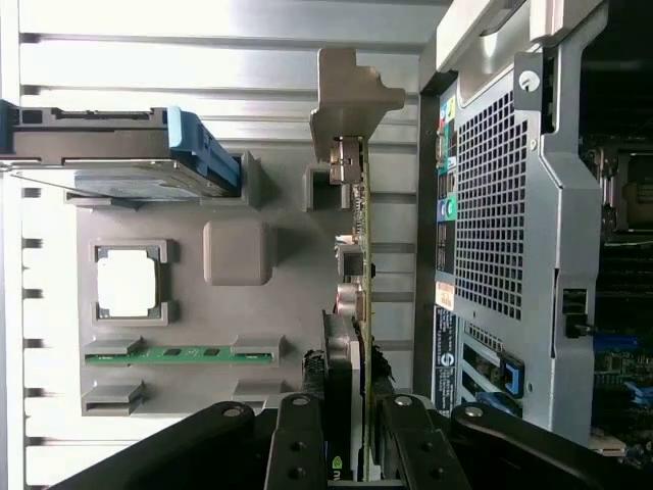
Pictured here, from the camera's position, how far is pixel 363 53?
1.045ft

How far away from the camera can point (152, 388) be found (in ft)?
1.042

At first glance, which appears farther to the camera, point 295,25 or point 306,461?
point 295,25

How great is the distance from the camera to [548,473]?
3.23 inches

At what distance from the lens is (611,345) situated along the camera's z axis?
12.21 inches

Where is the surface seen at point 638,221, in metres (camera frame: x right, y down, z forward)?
(0.242, -0.022, 0.307)

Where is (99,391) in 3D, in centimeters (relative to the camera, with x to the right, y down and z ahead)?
(-17.1, 10.7, 30.1)

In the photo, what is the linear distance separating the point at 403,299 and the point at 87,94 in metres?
0.301

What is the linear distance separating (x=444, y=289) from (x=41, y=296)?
31.5cm

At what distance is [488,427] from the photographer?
94mm

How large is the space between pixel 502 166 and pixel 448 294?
0.107 meters

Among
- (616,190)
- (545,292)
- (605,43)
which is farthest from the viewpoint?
(616,190)

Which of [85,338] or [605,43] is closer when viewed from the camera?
[605,43]

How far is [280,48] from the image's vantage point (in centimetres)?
31.7

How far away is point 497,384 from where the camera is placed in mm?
206

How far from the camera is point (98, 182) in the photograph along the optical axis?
8.36 inches

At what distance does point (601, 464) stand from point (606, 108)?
31.5cm

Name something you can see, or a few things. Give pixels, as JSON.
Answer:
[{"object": "gpu", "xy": [359, 255]}]
